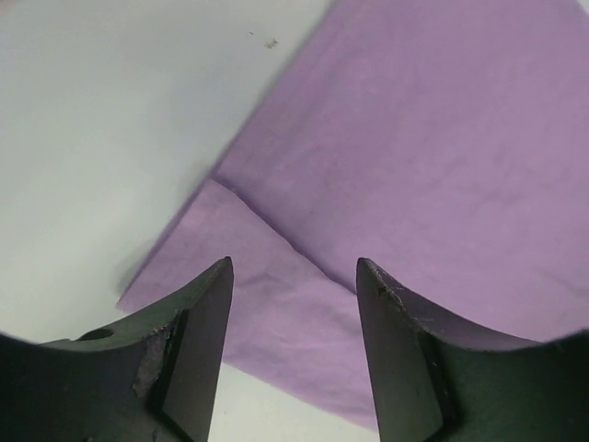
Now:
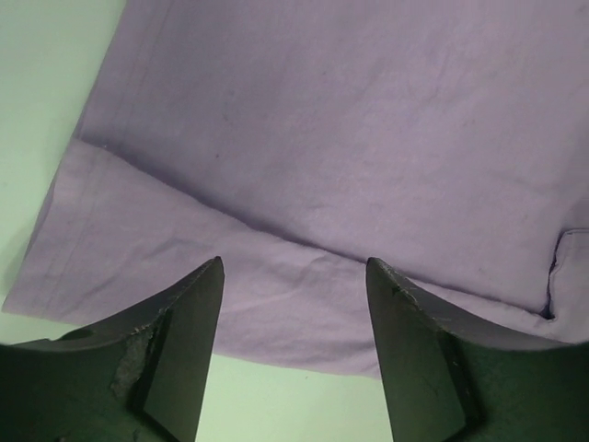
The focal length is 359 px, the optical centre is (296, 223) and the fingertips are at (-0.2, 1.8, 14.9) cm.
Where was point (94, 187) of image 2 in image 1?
[214, 219]
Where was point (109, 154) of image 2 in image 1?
[234, 195]
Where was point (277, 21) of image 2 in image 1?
[381, 115]
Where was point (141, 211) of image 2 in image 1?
[245, 246]
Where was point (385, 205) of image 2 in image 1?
[439, 279]
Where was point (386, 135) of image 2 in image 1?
[451, 220]
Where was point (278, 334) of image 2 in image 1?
[329, 378]
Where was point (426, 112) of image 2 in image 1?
[488, 207]
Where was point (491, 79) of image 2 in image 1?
[547, 188]
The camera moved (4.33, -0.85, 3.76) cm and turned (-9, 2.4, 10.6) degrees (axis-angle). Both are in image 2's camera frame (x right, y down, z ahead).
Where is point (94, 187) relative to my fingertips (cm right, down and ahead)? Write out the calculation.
In image 1: (214, 219)
Lens distortion: small
Corrected for the turn = (214, 219) rotated by (9, -2.4, -10.6) degrees = (192, 179)
Disparity in x = 192 - 94 = 98 px
Pixels from centre = 192 - 296 = -104 px
Depth = (focal length × move right - pixels from centre × move ahead) / disparity = (359 × 4.33 - (-104) × 3.76) / 98 = (1554.47 - (-391.04)) / 98 = 1945.51 / 98 = 19.9 cm
Right of the camera ≈ -11.4 cm
Down from the camera ≈ -2.0 cm
Offset = (right, down, depth) - fingertips = (-11.4, -2.0, 19.9) - (-0.2, 1.8, 14.9) = (-11.2, -3.8, 5.0) cm
Between the fingers? no
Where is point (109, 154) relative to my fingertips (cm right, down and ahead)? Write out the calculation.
In image 1: (234, 195)
Lens distortion: small
Corrected for the turn = (234, 195) rotated by (9, -2.4, -10.6) degrees = (207, 151)
Disparity in x = 207 - 109 = 98 px
Pixels from centre = 207 - 296 = -89 px
Depth = (focal length × move right - pixels from centre × move ahead) / disparity = (359 × 4.33 - (-89) × 3.76) / 98 = (1554.47 - (-334.64)) / 98 = 1889.11 / 98 = 19.3 cm
Right of the camera = (x - centre x) × depth / focal length = (109 - 296) × 19.3 / 359 = -10.1 cm
Down from the camera = (y - centre y) × depth / focal length = (154 - 223) × 19.3 / 359 = -3.7 cm
Offset = (right, down, depth) - fingertips = (-10.1, -3.7, 19.3) - (-0.2, 1.8, 14.9) = (-9.9, -5.5, 4.4) cm
Between the fingers? no
